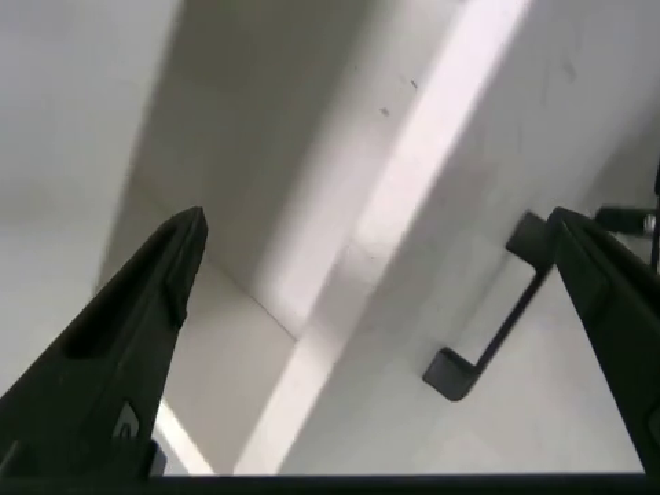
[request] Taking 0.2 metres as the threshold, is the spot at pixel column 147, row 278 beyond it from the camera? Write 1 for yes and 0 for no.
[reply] 0
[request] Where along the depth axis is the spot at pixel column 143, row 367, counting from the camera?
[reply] 0.089 metres
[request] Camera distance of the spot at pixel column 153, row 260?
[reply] 0.106 metres
